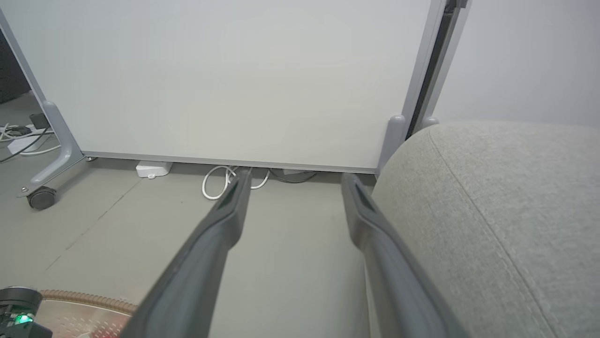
Along the viewing direction, how far away is the surface at 156,24?
Answer: Approx. 0.483 meters.
The surface at 475,282 and the surface at 69,89: which is further from the camera?
Answer: The surface at 69,89.
How much distance lies between the surface at 289,100 and the surface at 106,257, point to point?
Answer: Approx. 0.550 meters.
How far back from the lens is the surface at 106,257?
Answer: Approx. 0.496 meters.
What is the distance between the camera and the surface at 436,244?
Answer: Approx. 0.185 meters.
What's the z-distance of the surface at 289,100 from the camera?
Answer: Approx. 0.559 meters.
Range to the surface at 278,272?
Answer: Approx. 0.482 meters.
